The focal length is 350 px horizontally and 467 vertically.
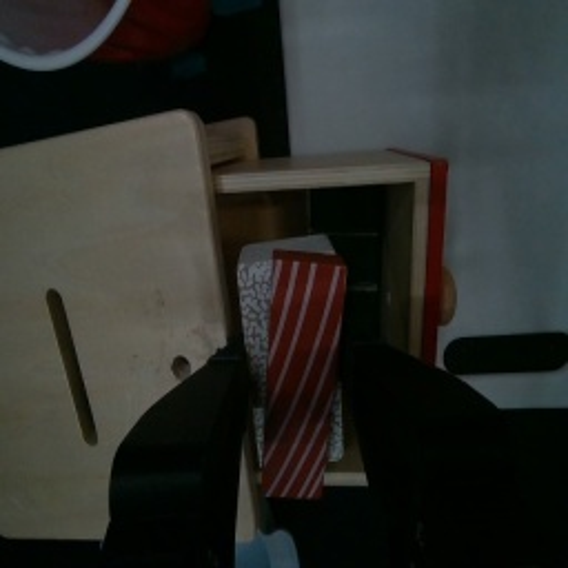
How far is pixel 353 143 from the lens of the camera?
203 millimetres
